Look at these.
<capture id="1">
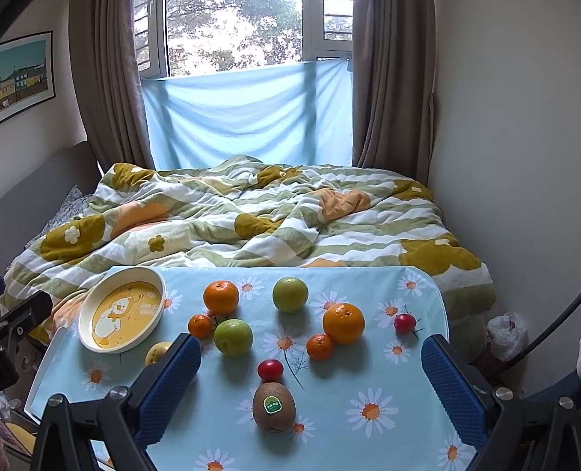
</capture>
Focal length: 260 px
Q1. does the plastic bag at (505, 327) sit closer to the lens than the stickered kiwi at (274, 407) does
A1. Nope.

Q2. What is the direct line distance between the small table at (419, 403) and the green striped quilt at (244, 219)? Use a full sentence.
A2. The actual distance between the small table at (419, 403) and the green striped quilt at (244, 219) is close to 760mm.

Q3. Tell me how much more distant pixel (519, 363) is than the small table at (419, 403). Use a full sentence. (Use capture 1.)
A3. Measured from the camera, pixel (519, 363) sits behind the small table at (419, 403) by 245mm.

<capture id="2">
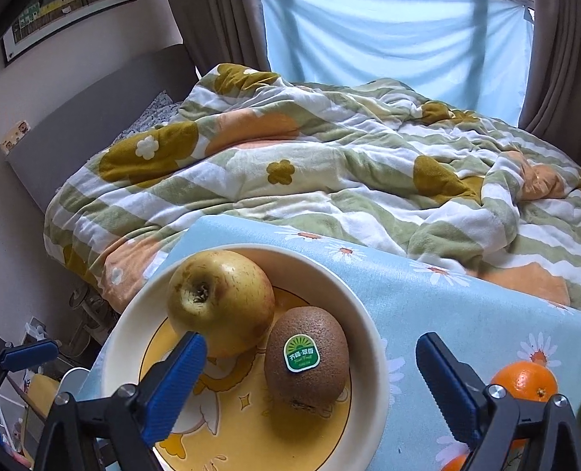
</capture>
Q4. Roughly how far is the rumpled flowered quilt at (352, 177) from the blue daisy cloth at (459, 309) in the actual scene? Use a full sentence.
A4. Between the rumpled flowered quilt at (352, 177) and the blue daisy cloth at (459, 309), the distance is 441mm.

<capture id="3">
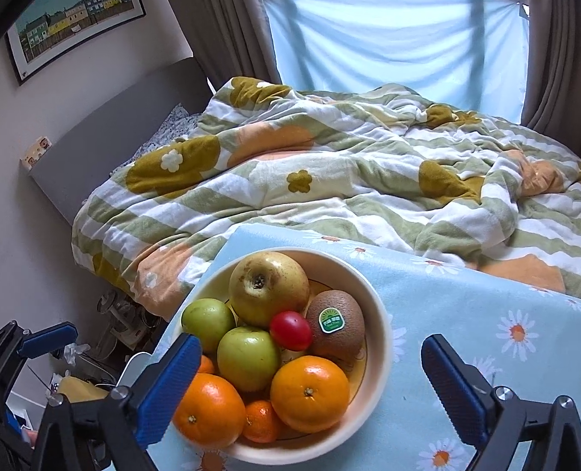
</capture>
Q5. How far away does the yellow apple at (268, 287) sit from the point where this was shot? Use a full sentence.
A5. The photo places the yellow apple at (268, 287) at a depth of 204mm.

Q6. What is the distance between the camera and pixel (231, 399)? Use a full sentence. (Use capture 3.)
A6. From the lens, pixel (231, 399) is about 146mm away.

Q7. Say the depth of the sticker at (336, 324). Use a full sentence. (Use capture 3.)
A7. The range from the camera to the sticker at (336, 324) is 189mm.

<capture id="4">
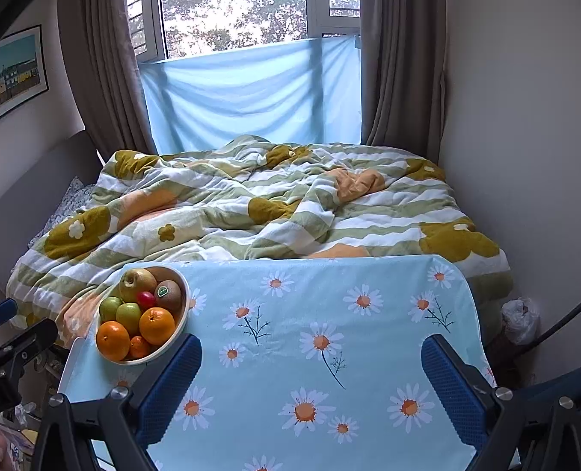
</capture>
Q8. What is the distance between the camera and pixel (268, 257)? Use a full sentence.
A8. The camera depth at pixel (268, 257) is 667mm.

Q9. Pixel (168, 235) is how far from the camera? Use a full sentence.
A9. From the lens, pixel (168, 235) is about 831mm away.

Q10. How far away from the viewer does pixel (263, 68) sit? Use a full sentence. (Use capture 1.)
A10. The distance from the camera to pixel (263, 68) is 1317mm.

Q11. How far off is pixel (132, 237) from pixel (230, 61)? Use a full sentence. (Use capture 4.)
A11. The distance separating pixel (230, 61) and pixel (132, 237) is roughly 1118mm.

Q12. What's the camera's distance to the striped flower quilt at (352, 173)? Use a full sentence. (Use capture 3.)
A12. The z-distance from the camera to the striped flower quilt at (352, 173) is 625mm.

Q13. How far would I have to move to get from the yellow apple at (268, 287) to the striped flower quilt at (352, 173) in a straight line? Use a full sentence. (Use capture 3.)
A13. The estimated distance from the striped flower quilt at (352, 173) to the yellow apple at (268, 287) is 494mm.

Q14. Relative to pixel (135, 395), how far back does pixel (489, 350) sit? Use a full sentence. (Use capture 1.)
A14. Along the optical axis, pixel (489, 350) lies beyond pixel (135, 395) by 505mm.

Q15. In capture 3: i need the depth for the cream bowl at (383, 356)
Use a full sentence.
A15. The distance from the camera to the cream bowl at (383, 356) is 170mm.

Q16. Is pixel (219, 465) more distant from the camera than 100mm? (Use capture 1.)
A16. Yep.

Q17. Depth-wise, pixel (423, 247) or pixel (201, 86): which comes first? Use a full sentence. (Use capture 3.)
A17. For pixel (423, 247) versus pixel (201, 86), closer to the camera is pixel (423, 247).

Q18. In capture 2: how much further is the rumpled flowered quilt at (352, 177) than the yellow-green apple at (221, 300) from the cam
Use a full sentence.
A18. Depth-wise, the rumpled flowered quilt at (352, 177) exceeds the yellow-green apple at (221, 300) by 430mm.

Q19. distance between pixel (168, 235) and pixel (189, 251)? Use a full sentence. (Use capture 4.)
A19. In the real scene, pixel (168, 235) and pixel (189, 251) are separated by 124mm, point to point.

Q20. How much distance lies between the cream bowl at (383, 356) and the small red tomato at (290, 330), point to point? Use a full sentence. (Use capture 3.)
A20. The actual distance between the cream bowl at (383, 356) and the small red tomato at (290, 330) is close to 73mm.

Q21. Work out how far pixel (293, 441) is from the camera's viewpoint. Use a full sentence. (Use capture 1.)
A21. The range from the camera to pixel (293, 441) is 233mm.

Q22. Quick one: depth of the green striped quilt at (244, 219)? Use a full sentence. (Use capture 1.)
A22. The z-distance from the camera to the green striped quilt at (244, 219) is 889mm.

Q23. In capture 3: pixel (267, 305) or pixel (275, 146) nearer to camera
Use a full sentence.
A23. Out of pixel (267, 305) and pixel (275, 146), closest to the camera is pixel (267, 305).

